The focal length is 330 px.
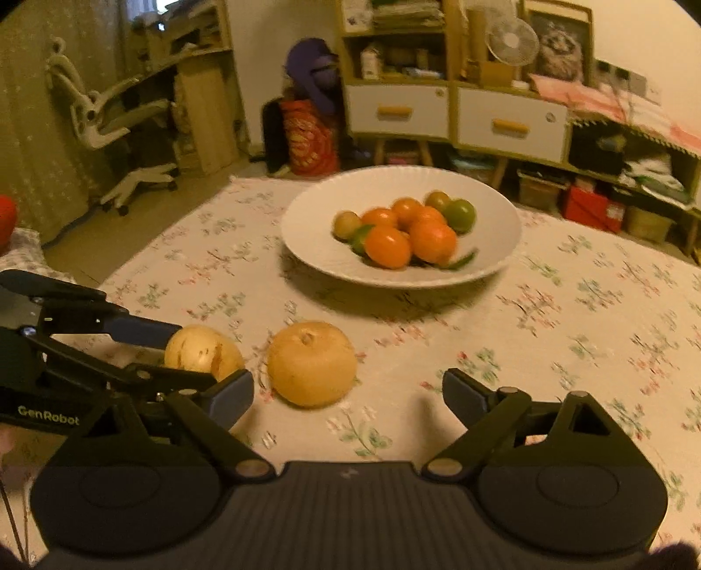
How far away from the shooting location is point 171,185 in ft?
5.01

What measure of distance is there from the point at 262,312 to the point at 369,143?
110.2 centimetres

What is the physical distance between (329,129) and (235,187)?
0.95 meters

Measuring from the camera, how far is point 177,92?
4.196 feet

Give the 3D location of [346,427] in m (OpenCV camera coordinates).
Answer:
(-0.001, 0.074, 0.175)

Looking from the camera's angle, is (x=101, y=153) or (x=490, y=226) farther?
(x=101, y=153)

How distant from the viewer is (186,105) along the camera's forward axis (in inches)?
52.10

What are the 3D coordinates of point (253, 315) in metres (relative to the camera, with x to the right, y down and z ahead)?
(-0.075, 0.014, 0.251)

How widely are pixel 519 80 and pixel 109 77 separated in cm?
234.3

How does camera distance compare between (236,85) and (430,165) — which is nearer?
(430,165)

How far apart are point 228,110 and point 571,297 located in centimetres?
195.8

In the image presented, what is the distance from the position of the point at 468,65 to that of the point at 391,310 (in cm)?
102.3

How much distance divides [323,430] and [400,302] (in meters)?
0.12

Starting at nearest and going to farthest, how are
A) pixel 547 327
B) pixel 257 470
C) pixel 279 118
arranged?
1. pixel 257 470
2. pixel 547 327
3. pixel 279 118

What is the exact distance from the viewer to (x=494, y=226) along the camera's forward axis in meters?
0.27

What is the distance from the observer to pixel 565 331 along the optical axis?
20.1cm

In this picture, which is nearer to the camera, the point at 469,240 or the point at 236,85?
the point at 469,240

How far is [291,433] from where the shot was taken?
17.4 cm

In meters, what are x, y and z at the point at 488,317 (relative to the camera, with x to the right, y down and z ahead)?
(0.103, 0.014, 0.224)

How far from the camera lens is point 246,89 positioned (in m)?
1.46

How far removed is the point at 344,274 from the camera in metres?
0.21

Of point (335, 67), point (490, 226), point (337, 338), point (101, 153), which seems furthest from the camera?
point (101, 153)

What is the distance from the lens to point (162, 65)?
1210 millimetres
